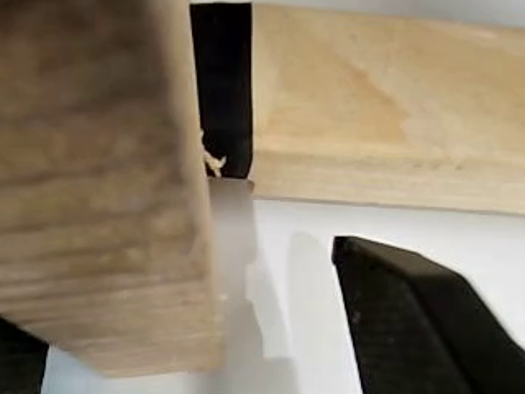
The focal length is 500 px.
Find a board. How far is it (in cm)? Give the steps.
Position in the image: (378, 110)
Edge pixels: (495, 211), (507, 29)
Size in the image = sqrt((507 - 495)**2 + (211 - 29)**2) = 182 px
Physical size ~ 4.3 cm
Distance from the camera = focal length * physical size / size in the image = 500 * 4.3 / 182 = 11.8 cm
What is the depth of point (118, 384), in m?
0.109
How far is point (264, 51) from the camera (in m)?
0.112
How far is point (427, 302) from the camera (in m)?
0.067
